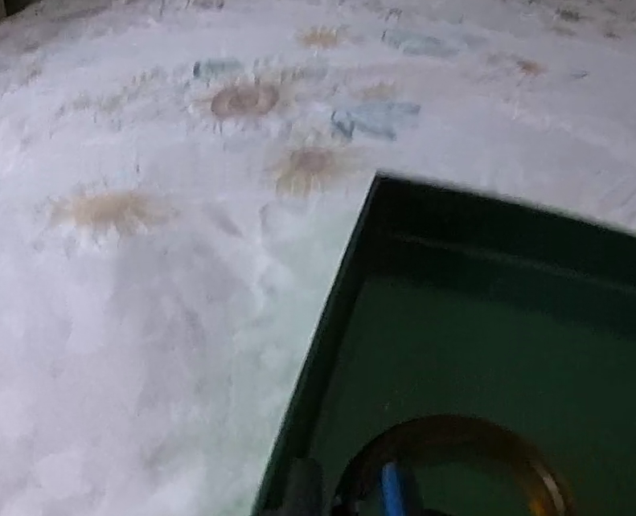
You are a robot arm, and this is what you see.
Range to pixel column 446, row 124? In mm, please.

332 mm

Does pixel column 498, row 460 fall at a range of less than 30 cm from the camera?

Yes

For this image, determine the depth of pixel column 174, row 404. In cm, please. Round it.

17 cm

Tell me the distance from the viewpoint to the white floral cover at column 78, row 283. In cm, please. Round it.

22 cm

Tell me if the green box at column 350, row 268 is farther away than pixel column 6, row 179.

No

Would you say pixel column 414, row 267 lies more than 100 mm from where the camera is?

Yes

